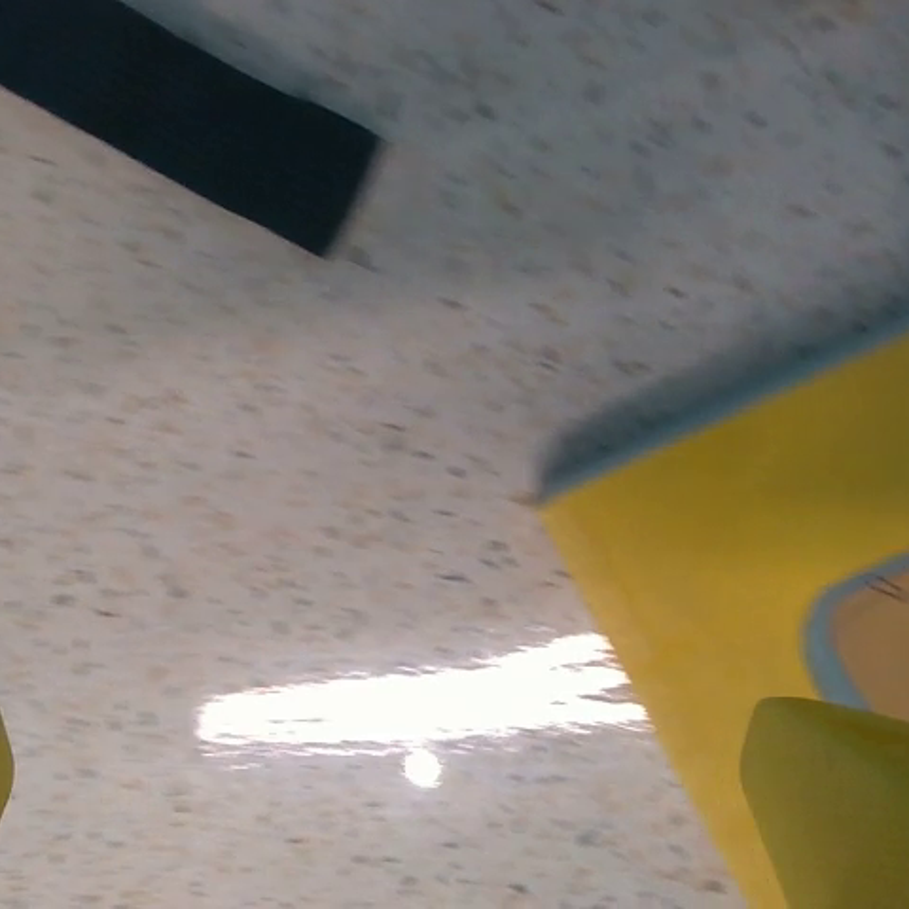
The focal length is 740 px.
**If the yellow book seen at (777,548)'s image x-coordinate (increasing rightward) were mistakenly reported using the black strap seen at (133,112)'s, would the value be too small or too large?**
too small

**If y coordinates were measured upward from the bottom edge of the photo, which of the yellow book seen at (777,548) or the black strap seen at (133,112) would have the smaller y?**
the yellow book

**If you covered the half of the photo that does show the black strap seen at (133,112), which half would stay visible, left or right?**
right

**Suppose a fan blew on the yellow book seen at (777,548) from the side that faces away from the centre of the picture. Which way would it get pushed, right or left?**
left

